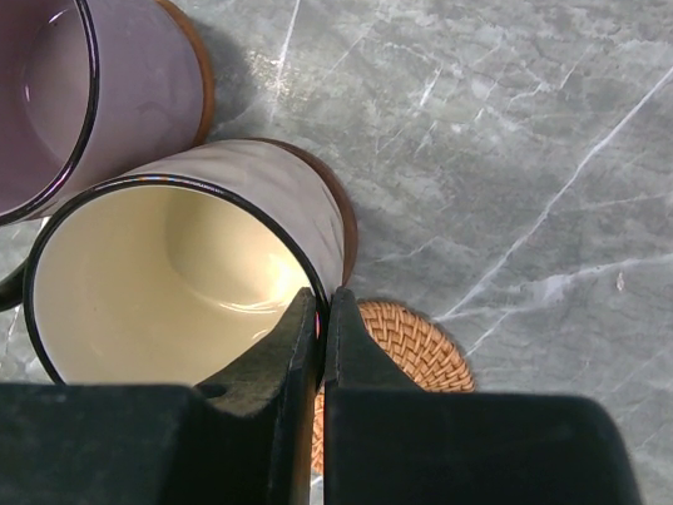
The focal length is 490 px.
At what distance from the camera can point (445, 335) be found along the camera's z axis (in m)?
0.236

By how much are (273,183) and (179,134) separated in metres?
0.066

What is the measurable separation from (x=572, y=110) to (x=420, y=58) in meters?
0.069

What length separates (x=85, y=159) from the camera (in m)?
0.133

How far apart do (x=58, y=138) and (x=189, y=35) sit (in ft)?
0.238

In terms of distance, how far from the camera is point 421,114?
0.213 metres

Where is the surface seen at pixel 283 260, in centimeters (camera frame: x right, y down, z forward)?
(-2.0, 0.3, 19.2)

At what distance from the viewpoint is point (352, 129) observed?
216 mm

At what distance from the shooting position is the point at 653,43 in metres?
0.200

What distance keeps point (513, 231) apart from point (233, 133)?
0.134 metres

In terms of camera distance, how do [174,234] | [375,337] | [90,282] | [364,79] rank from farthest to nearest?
[375,337] → [364,79] → [174,234] → [90,282]

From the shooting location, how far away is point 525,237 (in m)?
0.223

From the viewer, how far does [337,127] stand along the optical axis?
0.216m

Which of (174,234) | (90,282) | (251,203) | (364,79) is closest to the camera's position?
(251,203)

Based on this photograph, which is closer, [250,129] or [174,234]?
[174,234]

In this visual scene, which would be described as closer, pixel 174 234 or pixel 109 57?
pixel 109 57

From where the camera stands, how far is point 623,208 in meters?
0.217

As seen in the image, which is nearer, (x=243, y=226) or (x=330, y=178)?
(x=243, y=226)

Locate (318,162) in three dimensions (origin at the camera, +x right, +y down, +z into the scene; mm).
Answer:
(-8, -40, 217)

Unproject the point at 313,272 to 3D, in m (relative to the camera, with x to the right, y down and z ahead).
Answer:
(-0.006, 0.005, 0.129)

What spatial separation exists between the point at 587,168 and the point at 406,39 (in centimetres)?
9.7

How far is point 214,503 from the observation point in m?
0.042
